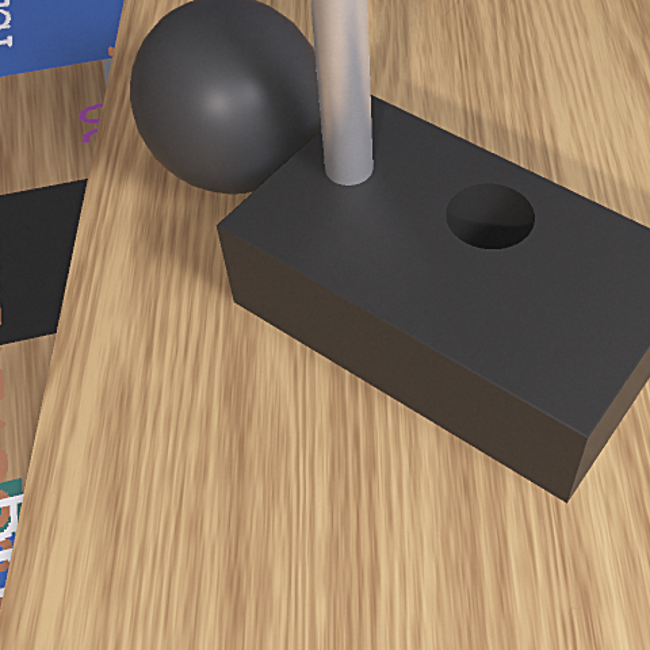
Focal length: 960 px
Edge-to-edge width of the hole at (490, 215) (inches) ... 1.1 in
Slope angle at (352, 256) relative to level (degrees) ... 0 deg
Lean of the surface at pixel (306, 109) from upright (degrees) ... 14 deg
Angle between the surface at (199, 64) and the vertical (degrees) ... 55 deg
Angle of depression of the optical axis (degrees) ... 54 deg
